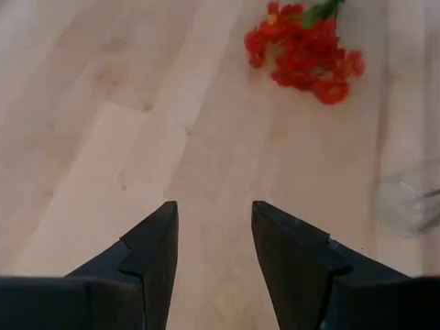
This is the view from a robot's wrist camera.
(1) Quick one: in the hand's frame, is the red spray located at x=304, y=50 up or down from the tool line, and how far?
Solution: 0.066 m up
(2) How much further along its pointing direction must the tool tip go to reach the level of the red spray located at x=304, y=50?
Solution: 0.273 m
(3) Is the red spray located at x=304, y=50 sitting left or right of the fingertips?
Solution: right
